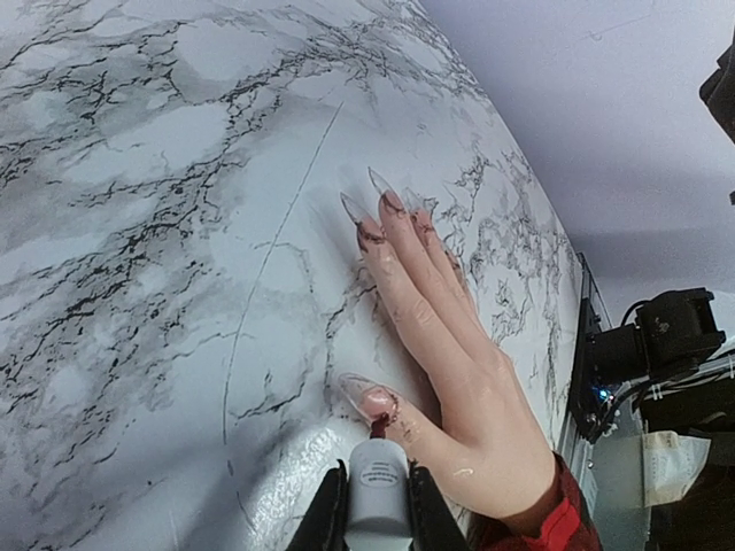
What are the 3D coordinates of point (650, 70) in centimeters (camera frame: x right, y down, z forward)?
(36.6, -28.2, 37.0)

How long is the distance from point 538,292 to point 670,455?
1.755 feet

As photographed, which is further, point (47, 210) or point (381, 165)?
point (381, 165)

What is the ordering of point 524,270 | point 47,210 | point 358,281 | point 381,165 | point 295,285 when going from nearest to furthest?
point 47,210, point 295,285, point 358,281, point 381,165, point 524,270

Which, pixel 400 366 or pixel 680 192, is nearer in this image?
pixel 400 366

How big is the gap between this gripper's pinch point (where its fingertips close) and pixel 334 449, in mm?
42

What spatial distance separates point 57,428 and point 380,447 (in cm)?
8.6

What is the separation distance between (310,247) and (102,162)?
87mm

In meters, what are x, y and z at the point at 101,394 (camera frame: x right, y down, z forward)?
(-0.074, 0.030, 0.084)

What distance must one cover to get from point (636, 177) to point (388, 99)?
1.377 feet

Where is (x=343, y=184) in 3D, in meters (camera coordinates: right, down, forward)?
(-0.015, -0.048, 0.184)

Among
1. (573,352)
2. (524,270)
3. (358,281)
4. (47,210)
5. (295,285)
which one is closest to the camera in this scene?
(47,210)

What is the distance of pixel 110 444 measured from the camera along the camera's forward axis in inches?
3.18

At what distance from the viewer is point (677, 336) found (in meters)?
0.293

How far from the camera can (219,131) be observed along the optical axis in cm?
14.1

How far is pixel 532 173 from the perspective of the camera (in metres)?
0.465

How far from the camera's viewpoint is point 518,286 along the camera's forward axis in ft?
0.983

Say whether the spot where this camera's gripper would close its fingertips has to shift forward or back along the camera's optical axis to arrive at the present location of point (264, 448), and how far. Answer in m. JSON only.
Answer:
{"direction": "forward", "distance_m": 0.020}

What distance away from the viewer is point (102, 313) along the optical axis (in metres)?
0.091

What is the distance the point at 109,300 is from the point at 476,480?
0.152 metres

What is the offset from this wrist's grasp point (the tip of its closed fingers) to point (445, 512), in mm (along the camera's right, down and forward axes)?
(13, -6, -24)

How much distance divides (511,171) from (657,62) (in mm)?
282

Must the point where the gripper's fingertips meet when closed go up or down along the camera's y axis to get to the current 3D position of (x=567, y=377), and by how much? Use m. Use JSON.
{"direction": "down", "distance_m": 0.035}

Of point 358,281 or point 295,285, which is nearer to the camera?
point 295,285

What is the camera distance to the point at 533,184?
17.81 inches

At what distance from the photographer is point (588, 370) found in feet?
1.171

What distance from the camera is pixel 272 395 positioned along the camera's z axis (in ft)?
0.401
